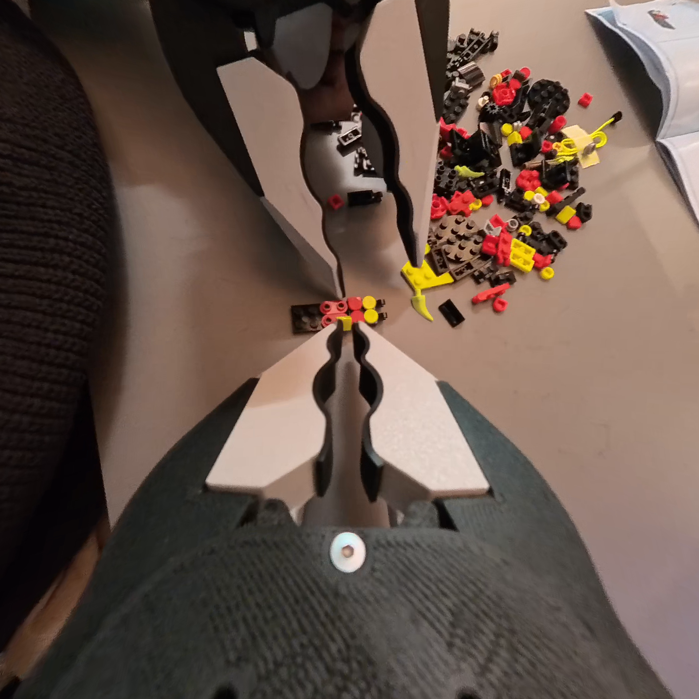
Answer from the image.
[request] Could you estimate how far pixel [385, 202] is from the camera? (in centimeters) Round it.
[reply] The depth is 19 centimeters.
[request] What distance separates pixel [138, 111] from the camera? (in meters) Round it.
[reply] Pixel [138, 111] sits about 0.18 meters away.
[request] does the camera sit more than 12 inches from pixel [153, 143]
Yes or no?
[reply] no
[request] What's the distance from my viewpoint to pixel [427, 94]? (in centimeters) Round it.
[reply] It's 12 centimeters away.
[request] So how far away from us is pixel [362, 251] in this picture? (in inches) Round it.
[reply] Close to 7 inches.
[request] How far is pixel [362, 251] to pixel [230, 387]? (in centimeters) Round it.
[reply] It comes to 11 centimeters.
